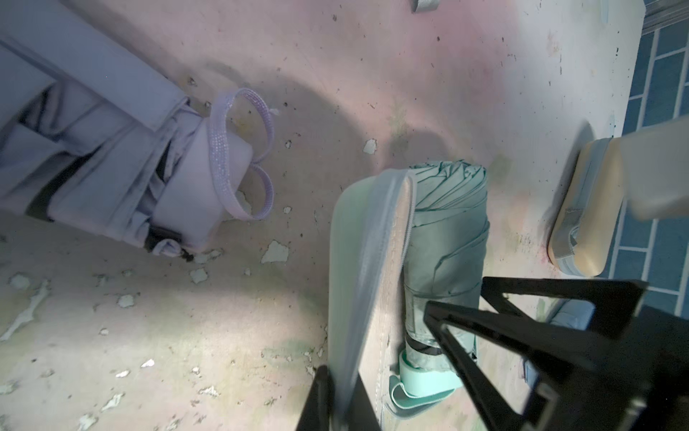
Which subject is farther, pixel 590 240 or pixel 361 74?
pixel 590 240

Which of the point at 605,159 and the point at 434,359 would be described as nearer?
the point at 434,359

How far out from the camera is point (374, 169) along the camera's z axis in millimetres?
171

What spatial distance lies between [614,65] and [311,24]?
0.521 meters

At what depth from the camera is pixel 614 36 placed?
0.361 m

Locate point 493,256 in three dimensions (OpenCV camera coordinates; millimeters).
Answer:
(170, 26, 262)

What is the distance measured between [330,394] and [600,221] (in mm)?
389

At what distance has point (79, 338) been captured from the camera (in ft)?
0.344

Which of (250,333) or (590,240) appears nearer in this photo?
(250,333)

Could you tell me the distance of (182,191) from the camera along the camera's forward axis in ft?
0.320

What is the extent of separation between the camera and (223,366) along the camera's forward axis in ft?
0.445

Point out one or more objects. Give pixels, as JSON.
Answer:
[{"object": "open mint sleeve", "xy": [346, 242]}]

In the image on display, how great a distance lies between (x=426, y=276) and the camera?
0.144 metres

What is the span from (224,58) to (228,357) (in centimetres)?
14.8

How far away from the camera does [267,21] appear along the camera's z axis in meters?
0.127

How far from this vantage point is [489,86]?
226 millimetres

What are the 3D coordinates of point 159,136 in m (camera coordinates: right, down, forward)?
(-0.066, -0.033, 0.090)

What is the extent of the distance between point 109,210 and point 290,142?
0.086 metres
